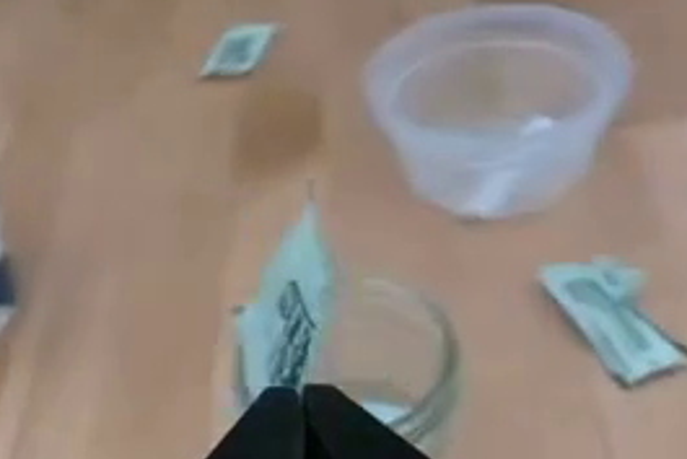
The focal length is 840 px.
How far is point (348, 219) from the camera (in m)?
0.381
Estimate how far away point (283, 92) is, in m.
0.467
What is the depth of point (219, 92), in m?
0.482
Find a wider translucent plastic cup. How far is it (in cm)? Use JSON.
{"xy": [496, 81], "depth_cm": 39.8}
